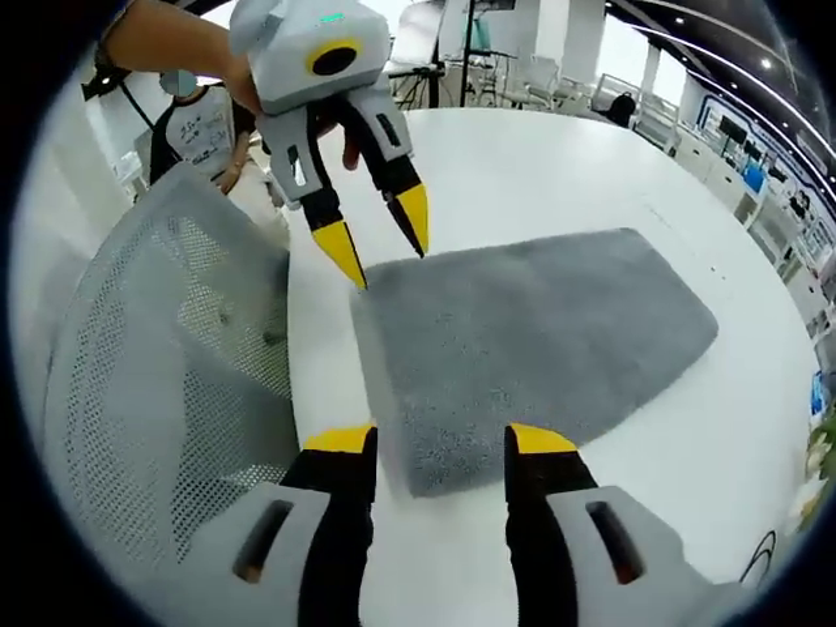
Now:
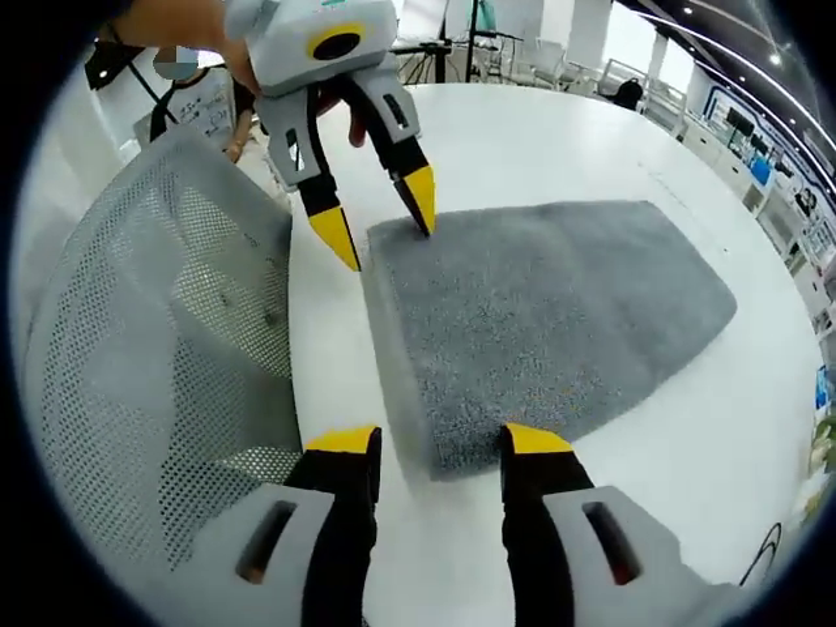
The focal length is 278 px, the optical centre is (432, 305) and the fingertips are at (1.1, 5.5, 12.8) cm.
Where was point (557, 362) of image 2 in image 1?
[527, 395]
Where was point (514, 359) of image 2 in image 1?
[486, 394]
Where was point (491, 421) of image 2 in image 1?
[463, 449]
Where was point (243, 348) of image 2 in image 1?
[245, 369]
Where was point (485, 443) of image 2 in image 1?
[458, 468]
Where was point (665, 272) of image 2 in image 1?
[646, 299]
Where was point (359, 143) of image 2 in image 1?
[353, 165]
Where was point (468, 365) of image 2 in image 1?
[448, 395]
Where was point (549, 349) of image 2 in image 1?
[526, 379]
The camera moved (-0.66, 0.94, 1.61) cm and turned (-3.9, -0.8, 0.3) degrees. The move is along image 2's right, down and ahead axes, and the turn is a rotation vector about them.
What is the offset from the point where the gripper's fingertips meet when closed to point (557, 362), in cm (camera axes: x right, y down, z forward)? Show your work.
In image 1: (527, 395)
Lens distortion: too large to triangulate
Depth ~ 16.0 cm
Right of the camera ~ 7.8 cm
Down from the camera ~ 3.6 cm
Offset = (right, down, depth) - fingertips = (7.8, 3.6, 16.0) - (1.1, 5.5, 12.8) = (6.7, -1.9, 3.2) cm
Between the fingers? no
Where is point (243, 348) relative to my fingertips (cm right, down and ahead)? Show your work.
In image 1: (245, 369)
Lens distortion: too large to triangulate
Depth ~ 15.2 cm
Right of the camera ~ -12.6 cm
Down from the camera ~ 2.8 cm
Offset = (right, down, depth) - fingertips = (-12.6, 2.8, 15.2) - (1.1, 5.5, 12.8) = (-13.7, -2.7, 2.4) cm
Between the fingers? no
